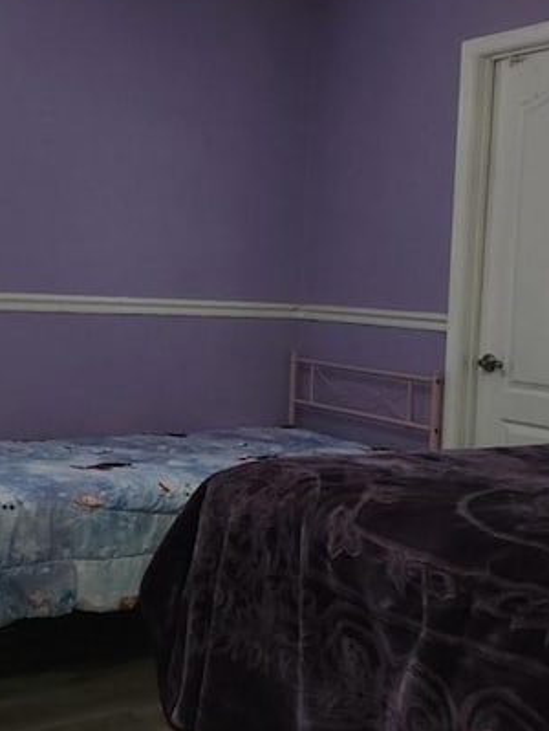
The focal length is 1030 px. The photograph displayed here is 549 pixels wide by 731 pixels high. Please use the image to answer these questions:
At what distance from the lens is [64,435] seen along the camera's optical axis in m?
4.03

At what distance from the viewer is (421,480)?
2103 millimetres

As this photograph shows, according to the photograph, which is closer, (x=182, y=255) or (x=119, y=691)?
(x=119, y=691)

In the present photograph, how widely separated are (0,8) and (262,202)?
1406 millimetres

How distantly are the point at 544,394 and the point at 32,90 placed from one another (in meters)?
2.19

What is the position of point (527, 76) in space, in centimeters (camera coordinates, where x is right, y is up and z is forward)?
(90, 104, 370)

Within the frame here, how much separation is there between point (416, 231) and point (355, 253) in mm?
374

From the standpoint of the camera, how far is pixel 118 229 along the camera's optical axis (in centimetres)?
411

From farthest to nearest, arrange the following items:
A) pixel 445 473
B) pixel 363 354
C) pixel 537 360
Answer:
pixel 363 354 > pixel 537 360 > pixel 445 473

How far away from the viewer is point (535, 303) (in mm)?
3684

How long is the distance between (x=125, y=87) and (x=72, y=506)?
6.14ft

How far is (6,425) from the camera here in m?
3.88

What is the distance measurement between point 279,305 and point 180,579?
2419 millimetres

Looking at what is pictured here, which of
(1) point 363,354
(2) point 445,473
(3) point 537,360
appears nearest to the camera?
(2) point 445,473

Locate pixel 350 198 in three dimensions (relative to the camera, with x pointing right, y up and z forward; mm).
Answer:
(324, 721, 4431)

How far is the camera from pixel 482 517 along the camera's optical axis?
1.82 metres

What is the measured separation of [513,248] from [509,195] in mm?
197

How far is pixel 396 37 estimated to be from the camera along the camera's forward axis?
13.7 ft

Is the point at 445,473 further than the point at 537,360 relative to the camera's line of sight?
No

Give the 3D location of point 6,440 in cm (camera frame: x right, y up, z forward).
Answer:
(-101, -28, 383)

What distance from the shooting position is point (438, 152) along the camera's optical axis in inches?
158

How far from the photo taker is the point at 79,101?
3948 mm

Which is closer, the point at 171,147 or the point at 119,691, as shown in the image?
the point at 119,691
